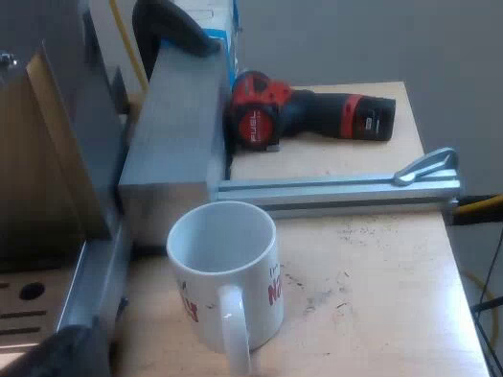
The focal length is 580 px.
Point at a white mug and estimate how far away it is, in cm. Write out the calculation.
Position in the image: (222, 245)
Edges: (210, 204), (253, 348)
Size in the image = √((253 - 210)² + (348 - 204)²) = 150 px
True size ≈ 11.9 cm
Distance = focal length · true size / size in the image = 580 · 11.9 / 150 = 46.0 cm
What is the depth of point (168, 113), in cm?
58.9
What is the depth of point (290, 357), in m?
0.466
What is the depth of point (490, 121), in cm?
142.3
